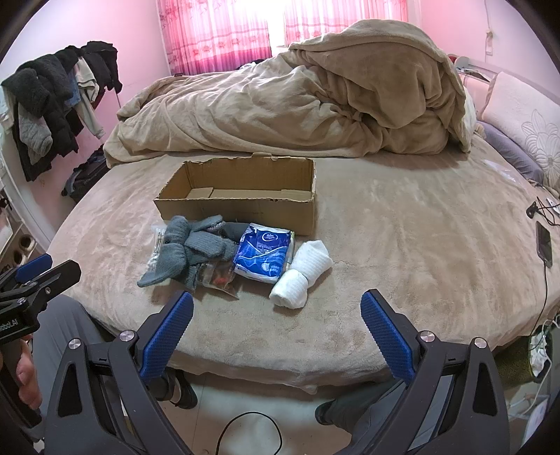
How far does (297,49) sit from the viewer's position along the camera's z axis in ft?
1.594

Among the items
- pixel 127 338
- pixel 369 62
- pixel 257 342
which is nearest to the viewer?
pixel 127 338

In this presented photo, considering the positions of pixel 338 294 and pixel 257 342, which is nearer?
pixel 257 342

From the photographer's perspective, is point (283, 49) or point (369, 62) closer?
point (369, 62)

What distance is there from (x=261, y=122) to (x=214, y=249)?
36.2cm

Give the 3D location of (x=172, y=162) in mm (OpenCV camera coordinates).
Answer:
(-310, -200, 565)

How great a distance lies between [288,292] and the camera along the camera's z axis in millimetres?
228

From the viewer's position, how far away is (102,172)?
1126 mm

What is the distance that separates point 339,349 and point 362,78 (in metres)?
0.498

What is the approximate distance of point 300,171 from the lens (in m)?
0.369

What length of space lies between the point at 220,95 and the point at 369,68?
15.51 inches

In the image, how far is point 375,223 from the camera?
0.330 m

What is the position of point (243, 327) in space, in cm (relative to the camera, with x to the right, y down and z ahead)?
(-4.1, 12.0, 24.6)

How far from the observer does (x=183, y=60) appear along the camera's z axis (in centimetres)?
197.7

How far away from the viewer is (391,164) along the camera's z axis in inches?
18.40

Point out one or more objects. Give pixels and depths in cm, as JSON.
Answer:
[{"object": "cardboard box", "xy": [245, 210], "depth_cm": 29.4}, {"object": "rumpled beige quilt", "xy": [280, 105], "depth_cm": 43.9}, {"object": "blue packet", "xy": [263, 252], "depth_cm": 25.4}, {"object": "grey socks", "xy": [189, 249], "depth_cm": 26.2}, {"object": "bed", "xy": [403, 224], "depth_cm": 32.2}]

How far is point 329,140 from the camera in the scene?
48.7 cm

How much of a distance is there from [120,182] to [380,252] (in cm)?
70.1
